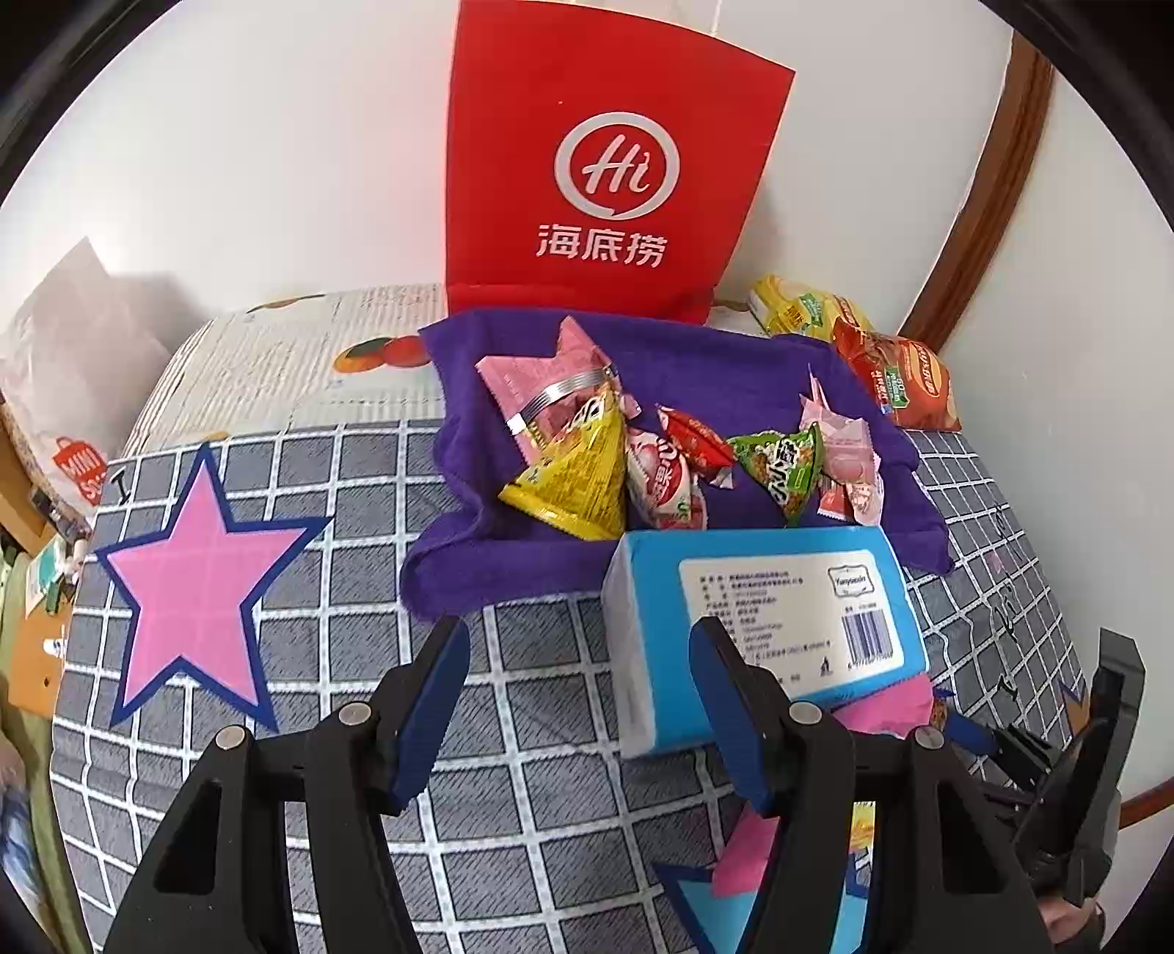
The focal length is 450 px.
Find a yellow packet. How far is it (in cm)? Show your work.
Pixel: (572, 488)
Opposite edges: (552, 440), (622, 507)
Span in pixels = √((622 − 552)² + (507 − 440)²) = 97 px
Actual span ≈ 5.2 cm
Distance from the camera = focal length × actual span / span in pixels = 450 × 5.2 / 97 = 24.1 cm
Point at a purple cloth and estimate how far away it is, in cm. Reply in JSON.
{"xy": [483, 555], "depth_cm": 19.1}
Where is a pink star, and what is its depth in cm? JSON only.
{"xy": [193, 581], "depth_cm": 18.6}
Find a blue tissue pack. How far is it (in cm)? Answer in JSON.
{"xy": [813, 607], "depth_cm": 17.6}
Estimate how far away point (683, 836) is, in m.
0.162
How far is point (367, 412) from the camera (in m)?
0.277
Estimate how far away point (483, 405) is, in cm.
25.7
